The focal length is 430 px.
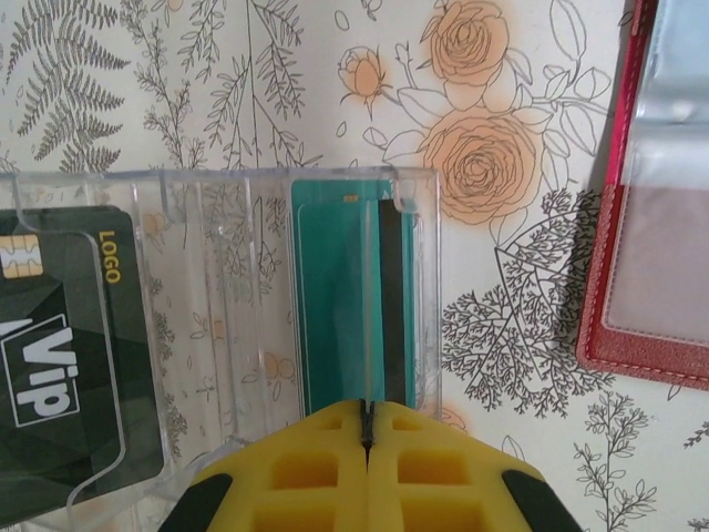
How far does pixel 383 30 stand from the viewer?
156 millimetres

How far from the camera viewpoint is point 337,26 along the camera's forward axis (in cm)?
16.3

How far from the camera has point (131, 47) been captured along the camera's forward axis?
0.206 metres

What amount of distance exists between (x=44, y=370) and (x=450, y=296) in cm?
13.1

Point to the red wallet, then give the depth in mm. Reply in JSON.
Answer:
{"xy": [648, 278], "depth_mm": 127}

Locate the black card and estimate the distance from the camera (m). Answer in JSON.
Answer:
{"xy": [55, 355], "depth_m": 0.122}

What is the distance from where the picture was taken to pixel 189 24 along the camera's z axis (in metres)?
0.190

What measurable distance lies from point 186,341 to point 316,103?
0.442ft

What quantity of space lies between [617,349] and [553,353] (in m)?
0.022

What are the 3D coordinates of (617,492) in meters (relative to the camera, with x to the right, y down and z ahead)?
(0.091, 0.079, 0.149)

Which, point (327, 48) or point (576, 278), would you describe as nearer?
point (576, 278)

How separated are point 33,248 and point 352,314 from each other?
0.297 feet

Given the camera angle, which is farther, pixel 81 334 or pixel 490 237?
pixel 490 237

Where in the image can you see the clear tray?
(223,288)

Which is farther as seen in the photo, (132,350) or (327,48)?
(327,48)

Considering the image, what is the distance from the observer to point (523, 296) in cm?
15.1

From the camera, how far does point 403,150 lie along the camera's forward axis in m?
0.160

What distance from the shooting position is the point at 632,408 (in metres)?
0.143

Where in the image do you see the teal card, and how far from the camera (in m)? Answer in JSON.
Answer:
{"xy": [338, 300], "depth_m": 0.134}

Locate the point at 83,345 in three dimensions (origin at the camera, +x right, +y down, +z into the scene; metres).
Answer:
(-0.080, 0.023, 0.125)

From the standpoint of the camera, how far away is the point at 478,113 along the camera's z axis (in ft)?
0.484
